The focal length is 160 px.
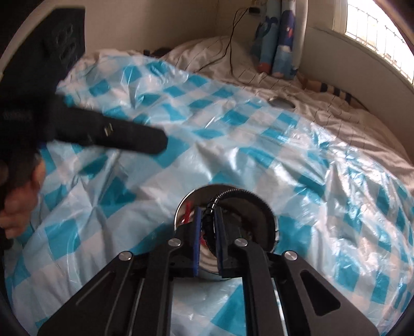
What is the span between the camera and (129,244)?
15.0 cm

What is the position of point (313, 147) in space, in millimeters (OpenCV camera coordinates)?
(264, -63, 329)

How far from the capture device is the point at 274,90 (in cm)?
55.6

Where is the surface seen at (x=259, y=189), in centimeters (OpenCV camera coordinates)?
(7.5, 2.4, 22.7)

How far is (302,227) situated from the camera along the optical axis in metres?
0.176

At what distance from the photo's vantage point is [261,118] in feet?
1.258

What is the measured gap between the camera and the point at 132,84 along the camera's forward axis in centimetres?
35.9

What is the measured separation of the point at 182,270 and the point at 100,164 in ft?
0.805

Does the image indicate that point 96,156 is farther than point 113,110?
No

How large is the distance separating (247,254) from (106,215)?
190 millimetres

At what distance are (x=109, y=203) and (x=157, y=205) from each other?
82mm

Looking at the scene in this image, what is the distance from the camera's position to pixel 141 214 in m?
0.176

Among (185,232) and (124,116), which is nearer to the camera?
(185,232)

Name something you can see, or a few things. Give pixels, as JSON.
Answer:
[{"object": "black beaded bracelet", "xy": [211, 207]}]

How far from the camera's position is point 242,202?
0.527 feet

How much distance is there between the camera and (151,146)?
0.091m

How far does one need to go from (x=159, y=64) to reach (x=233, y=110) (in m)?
0.294

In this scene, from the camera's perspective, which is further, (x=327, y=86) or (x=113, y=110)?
(x=327, y=86)
